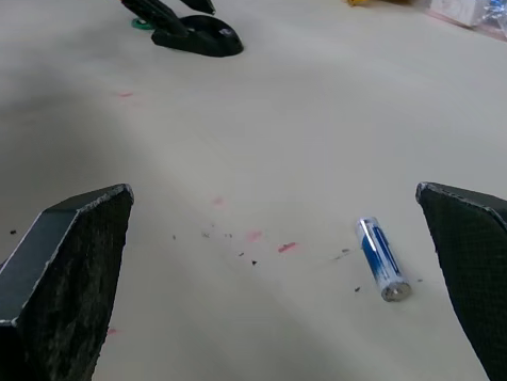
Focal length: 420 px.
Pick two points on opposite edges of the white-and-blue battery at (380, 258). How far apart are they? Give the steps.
Real size: about 4.9 cm
Opposite edges: (360, 219), (401, 300)
Size in pixels = sqrt((401 - 360)^2 + (300 - 219)^2) = 91 px
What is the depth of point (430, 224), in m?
0.099
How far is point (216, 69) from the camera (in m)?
0.431
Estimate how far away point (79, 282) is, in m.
0.070
